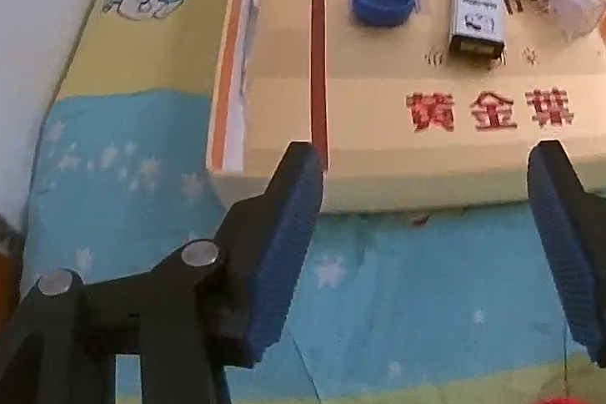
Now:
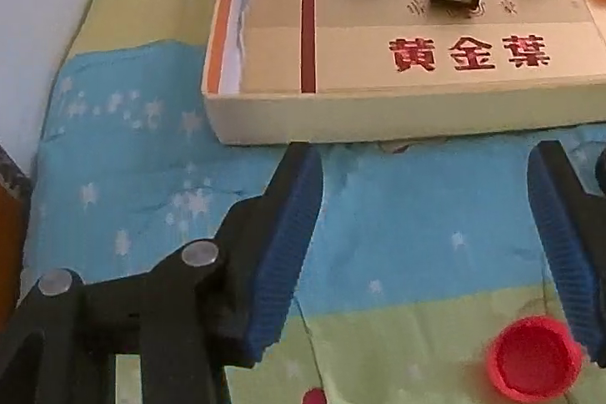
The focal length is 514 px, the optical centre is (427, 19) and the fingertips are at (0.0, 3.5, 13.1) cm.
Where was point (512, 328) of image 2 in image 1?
out of view
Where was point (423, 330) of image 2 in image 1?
out of view
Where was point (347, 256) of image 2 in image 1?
[364, 338]
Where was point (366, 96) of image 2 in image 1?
[381, 159]
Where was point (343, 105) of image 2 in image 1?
[357, 169]
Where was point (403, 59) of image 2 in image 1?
[420, 117]
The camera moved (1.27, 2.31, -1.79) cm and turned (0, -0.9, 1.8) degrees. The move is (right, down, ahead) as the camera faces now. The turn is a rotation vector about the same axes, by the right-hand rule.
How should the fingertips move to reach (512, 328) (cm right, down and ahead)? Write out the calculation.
Match in image 1: out of view, so can't triangulate
Depth ≈ 14.4 cm
Right of the camera ≈ 2.8 cm
Down from the camera ≈ 10.0 cm
From the fingertips = (right, down, depth) - fingertips = (2.8, 10.0, 14.4) - (0.0, 3.5, 13.1) = (2.8, 6.5, 1.3) cm
Between the fingers? no
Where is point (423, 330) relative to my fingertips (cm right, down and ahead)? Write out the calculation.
Match in image 1: out of view, so can't triangulate
Depth ≈ 14.7 cm
Right of the camera ≈ -0.1 cm
Down from the camera ≈ 10.2 cm
From the fingertips = (right, down, depth) - fingertips = (-0.1, 10.2, 14.7) - (0.0, 3.5, 13.1) = (-0.1, 6.7, 1.6) cm
Between the fingers? no
